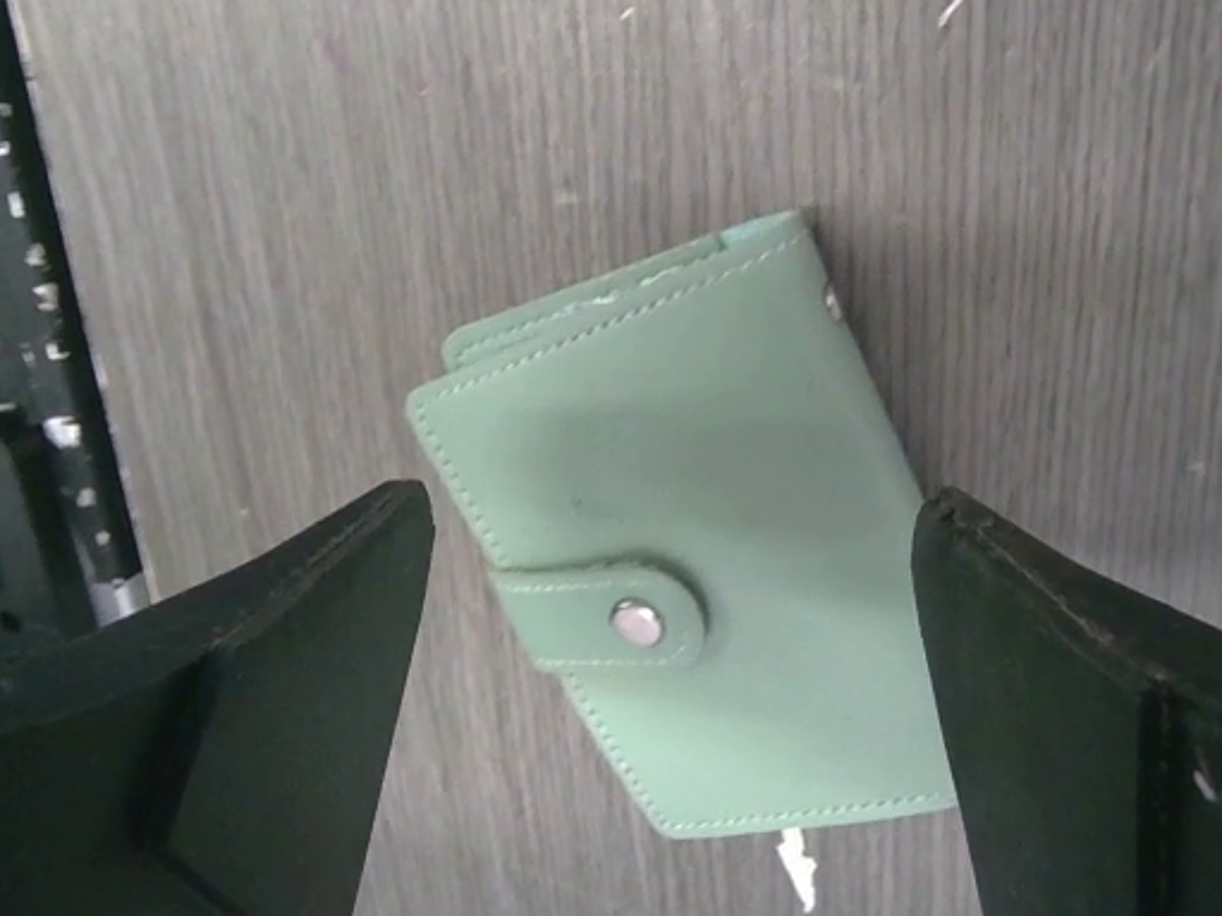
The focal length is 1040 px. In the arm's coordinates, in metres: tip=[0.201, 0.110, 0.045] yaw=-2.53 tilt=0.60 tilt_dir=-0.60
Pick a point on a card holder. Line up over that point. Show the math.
Card holder: pixel (649, 419)
Going straight down, the gripper lands at: (696, 450)
Offset right in the image: about -0.009 m
Offset up in the image: about 0.005 m
Image right, in the arm's axes = (cos(yaw), sin(yaw)) = (cos(-2.53), sin(-2.53)) = (-0.819, -0.574)
Image up, in the arm's axes = (-sin(yaw), cos(yaw)) = (0.574, -0.819)
Move = offset right * image right + offset up * image up = -0.009 * (-0.819, -0.574) + 0.005 * (0.574, -0.819) = (0.010, 0.001) m
New position = tip + move = (0.201, 0.110) + (0.010, 0.001) = (0.211, 0.111) m
Distance to move = sqrt(0.010^2 + 0.001^2) = 0.010 m
Already lined up (within 0.02 m)? 0.010 < 0.02, so yes
